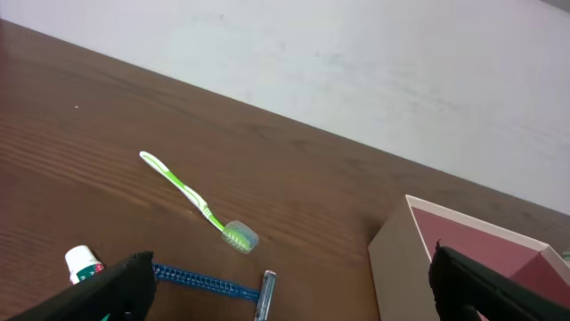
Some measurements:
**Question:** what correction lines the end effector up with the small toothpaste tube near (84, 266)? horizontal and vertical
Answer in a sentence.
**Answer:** Relative to where the gripper currently aims, the small toothpaste tube near (84, 266) lies 15.4 cm left and 9.5 cm down.

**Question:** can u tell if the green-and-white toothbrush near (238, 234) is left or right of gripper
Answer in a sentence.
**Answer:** Relative to my fingers, the green-and-white toothbrush near (238, 234) is on my left.

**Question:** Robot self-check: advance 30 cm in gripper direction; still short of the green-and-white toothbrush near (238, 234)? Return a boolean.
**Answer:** false

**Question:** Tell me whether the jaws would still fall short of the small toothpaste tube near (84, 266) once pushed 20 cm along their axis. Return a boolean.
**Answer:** false

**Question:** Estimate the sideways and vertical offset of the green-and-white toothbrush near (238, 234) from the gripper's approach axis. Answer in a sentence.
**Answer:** The alignment correction needed for the green-and-white toothbrush near (238, 234) in gripper coordinates is 5.0 cm left and 12.6 cm down.

